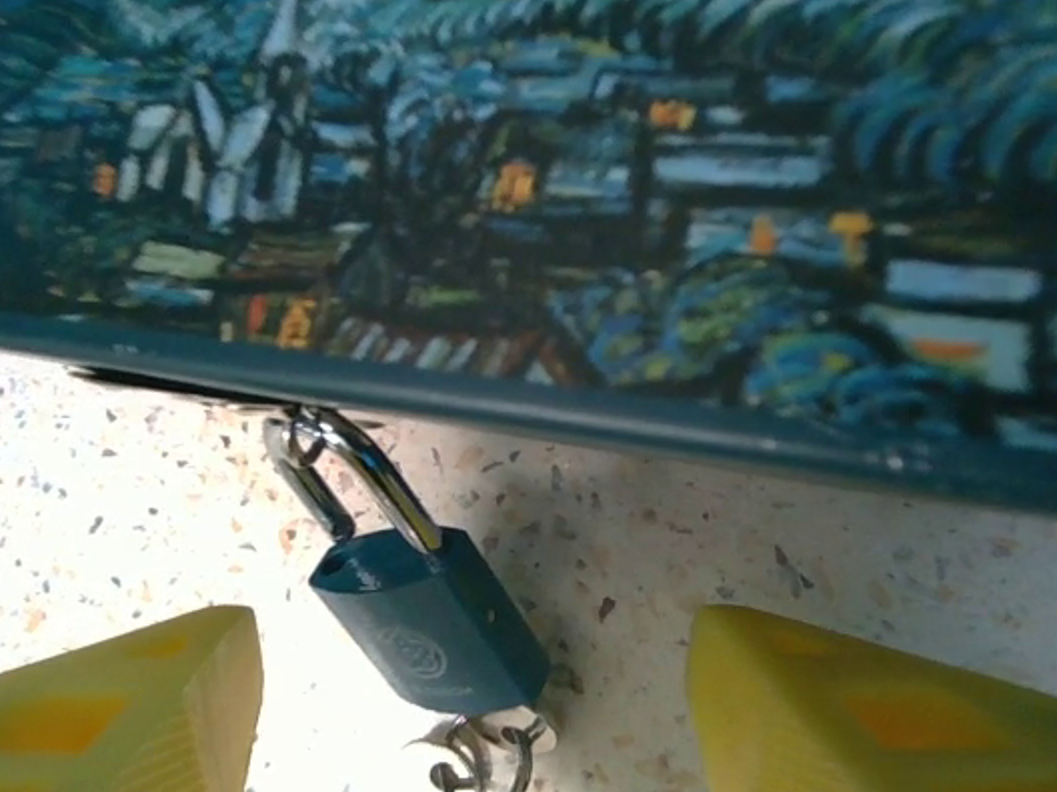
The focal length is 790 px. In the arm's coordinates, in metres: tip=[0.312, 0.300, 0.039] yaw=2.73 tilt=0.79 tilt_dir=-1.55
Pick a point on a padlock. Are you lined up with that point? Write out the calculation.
Padlock: at (419, 639)
Going straight down, the gripper lands at: (493, 639)
Offset right in the picture ≈ -0.009 m
Offset up in the picture ≈ 0.000 m
Picture right, in the arm's axes = (cos(yaw), sin(yaw)) = (cos(2.73), sin(2.73)) = (-0.916, 0.400)
Picture up, in the arm's axes = (-sin(yaw), cos(yaw)) = (-0.400, -0.916)
Move = offset right × picture right + offset up × picture up = -0.009 × (-0.916, 0.400) + 0.000 × (-0.400, -0.916) = (0.008, -0.004) m
New position = tip + move = (0.312, 0.300) + (0.008, -0.004) = (0.320, 0.296) m
Distance to move = √(0.008² + (-0.004)²) = 0.009 m
Lined up (within 0.02 m)? 0.009 < 0.02, so yes
